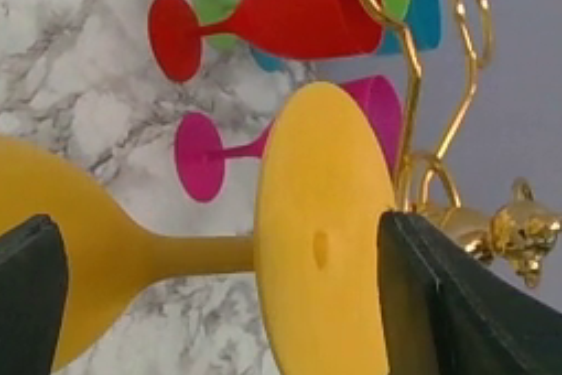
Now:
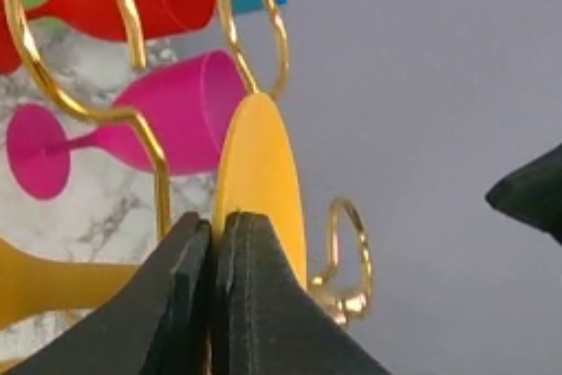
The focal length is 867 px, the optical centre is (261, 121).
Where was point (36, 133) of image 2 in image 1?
[199, 140]
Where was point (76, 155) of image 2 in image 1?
[230, 164]
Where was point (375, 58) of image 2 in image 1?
[511, 114]
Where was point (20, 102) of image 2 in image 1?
[189, 109]
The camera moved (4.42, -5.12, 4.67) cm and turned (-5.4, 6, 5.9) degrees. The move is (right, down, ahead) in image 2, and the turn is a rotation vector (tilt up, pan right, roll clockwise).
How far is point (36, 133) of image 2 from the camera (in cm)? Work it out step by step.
Same point in image 1: (199, 140)
Lens distortion: small
Without the rotation = (199, 140) rotated by (5.4, -6, -5.9) degrees = (105, 69)
Disparity in x = 105 − 36 = 69 px
Pixels from centre = 105 − 261 = -156 px
Depth = (focal length × move right − pixels from centre × move ahead) / disparity = (867 × 4.42 − (-156) × 4.67) / 69 = (3832.14 − (-728.52)) / 69 = 4560.66 / 69 = 66.1 cm
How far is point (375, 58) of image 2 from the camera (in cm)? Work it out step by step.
Same point in image 1: (511, 114)
Lens distortion: small
Without the rotation = (511, 114) rotated by (5.4, -6, -5.9) degrees = (410, 13)
Disparity in y = 13 − 58 = -45 px
Pixels from centre = 13 − 121 = -108 px
Depth = (focal length × move down − pixels from centre × move ahead) / disparity = (867 × (-5.12) − (-108) × 4.67) / (-45) = (-4439.04 − (-504.36)) / (-45) = -3934.68 / (-45) = 87.4 cm
